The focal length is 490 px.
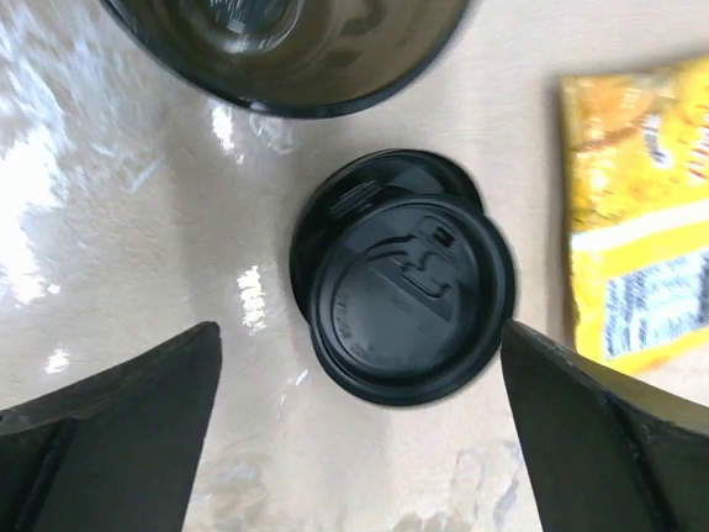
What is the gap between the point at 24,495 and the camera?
0.065m

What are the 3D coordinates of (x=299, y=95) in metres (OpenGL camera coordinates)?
(-0.013, 0.039, -0.112)

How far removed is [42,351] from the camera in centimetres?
19.1

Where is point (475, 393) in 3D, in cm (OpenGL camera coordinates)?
(6.9, -7.3, -27.4)

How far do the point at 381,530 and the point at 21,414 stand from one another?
0.826 feet

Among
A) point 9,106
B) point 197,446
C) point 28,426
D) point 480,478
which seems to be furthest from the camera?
point 480,478

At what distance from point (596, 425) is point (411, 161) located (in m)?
0.130

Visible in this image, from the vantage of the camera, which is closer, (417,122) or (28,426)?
(28,426)

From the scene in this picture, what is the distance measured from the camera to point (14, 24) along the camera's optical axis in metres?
0.160

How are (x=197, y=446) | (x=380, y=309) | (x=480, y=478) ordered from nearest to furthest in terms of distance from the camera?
(x=197, y=446), (x=380, y=309), (x=480, y=478)

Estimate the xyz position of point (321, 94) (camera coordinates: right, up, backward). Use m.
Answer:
(-0.008, 0.041, -0.116)

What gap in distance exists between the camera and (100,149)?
0.584 feet

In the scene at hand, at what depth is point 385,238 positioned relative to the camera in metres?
0.201

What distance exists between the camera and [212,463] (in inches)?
9.12

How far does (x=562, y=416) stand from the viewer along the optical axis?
0.103 metres

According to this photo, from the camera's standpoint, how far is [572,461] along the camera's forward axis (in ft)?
0.322

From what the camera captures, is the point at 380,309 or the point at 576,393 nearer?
the point at 576,393

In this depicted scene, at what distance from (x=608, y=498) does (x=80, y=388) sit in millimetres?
100

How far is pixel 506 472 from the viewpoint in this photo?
0.304 m

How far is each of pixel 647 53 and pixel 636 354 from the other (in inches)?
6.35

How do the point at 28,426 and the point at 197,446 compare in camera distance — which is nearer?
the point at 28,426

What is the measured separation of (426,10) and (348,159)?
9.1 centimetres

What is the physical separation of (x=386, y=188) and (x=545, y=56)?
0.106 metres
